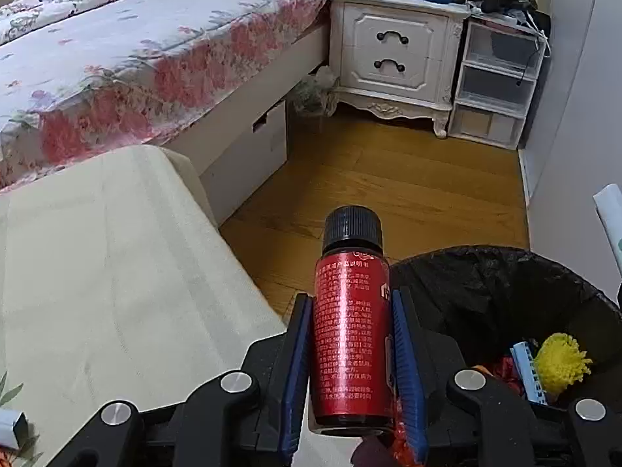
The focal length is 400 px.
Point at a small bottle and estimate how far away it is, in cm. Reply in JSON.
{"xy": [351, 394], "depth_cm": 8.9}
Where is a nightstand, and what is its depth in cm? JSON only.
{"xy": [395, 46], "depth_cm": 146.2}
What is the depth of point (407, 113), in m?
1.627
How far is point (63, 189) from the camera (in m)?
0.257
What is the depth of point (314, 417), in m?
0.091
